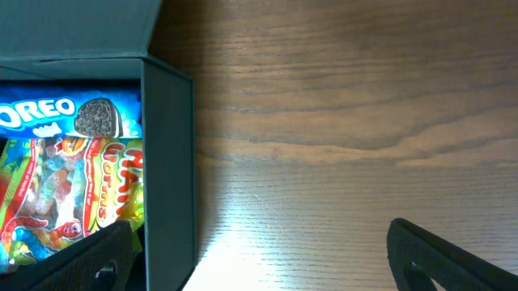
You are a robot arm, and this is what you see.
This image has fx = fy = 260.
Robot, how far are your fingertips from the blue Oreo packet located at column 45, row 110, in millimetres? Around 215 millimeters, I'd say.
left/right distance from the fingertips to the bright gummy worm bag located at column 73, row 177
Answer in millimetres. Best guess: 163 millimeters to the left.
How far is the bright gummy worm bag located at column 73, row 177 from me, looking through this camera, in millimetres? It's roughly 230 millimeters from the lens.
